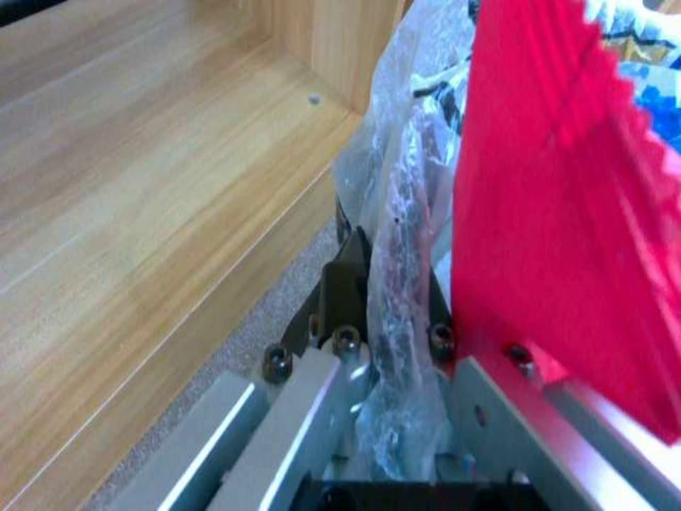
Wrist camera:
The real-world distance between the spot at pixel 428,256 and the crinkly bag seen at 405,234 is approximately 0.9 cm.
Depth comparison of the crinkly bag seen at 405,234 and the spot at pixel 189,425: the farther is the crinkly bag seen at 405,234.
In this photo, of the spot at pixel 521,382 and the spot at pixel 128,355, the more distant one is the spot at pixel 128,355.
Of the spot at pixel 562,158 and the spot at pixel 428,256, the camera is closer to the spot at pixel 562,158.
